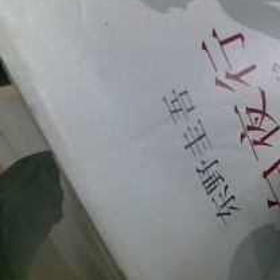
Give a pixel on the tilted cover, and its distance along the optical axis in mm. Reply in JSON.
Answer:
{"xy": [154, 120], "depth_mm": 73}

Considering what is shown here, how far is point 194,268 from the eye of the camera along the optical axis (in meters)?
0.071

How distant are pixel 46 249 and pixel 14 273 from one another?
0.056 meters

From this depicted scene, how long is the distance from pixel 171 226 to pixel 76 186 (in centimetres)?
2.6

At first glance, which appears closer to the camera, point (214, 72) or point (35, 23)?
point (35, 23)

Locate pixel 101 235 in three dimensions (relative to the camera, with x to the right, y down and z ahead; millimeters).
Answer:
(-8, 21, 65)

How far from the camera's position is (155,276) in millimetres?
69

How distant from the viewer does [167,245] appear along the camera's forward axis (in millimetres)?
71

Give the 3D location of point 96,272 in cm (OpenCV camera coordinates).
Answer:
(-1.8, 5.4, 11.9)

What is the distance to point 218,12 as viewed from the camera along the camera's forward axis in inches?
3.50

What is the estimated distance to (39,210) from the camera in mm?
78

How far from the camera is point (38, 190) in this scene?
77 mm

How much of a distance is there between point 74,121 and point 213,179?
0.041m

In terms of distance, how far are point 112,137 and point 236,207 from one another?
42mm

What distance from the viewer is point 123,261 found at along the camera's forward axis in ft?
0.217

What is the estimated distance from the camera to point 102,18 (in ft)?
0.230
